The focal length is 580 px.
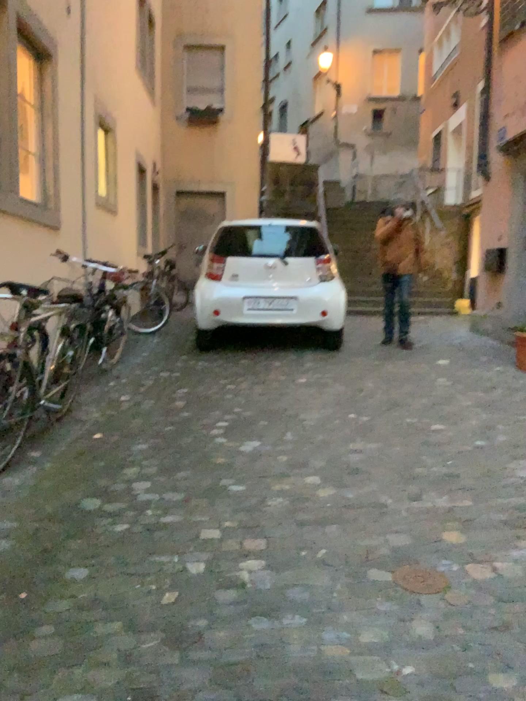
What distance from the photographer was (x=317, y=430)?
3.81 m

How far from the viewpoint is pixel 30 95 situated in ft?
13.5

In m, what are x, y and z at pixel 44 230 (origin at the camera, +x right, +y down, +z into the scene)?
(-1.68, -0.87, 4.48)

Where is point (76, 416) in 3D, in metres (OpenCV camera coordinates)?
(-1.29, 0.51, 4.05)

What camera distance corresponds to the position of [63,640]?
1.83 meters

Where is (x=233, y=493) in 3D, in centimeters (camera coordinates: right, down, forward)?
(-14, 74, 289)

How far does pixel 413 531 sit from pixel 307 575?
575 mm

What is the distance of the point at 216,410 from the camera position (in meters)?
4.23

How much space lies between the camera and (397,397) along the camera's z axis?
14.9ft

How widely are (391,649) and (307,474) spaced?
1.36 m

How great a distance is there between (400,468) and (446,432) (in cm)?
73

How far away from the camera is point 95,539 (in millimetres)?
2443

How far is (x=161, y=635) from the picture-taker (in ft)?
6.04

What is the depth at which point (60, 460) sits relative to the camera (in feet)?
10.8

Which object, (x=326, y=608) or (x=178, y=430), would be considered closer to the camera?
(x=326, y=608)

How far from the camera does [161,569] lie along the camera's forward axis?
2.21m

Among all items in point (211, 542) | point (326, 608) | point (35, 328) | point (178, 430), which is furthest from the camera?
point (178, 430)

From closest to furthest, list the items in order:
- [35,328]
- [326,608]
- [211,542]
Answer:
1. [326,608]
2. [211,542]
3. [35,328]

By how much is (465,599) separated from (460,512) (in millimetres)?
682

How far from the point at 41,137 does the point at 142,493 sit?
2.88 meters

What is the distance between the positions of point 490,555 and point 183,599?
121 centimetres

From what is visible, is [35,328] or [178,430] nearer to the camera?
[35,328]
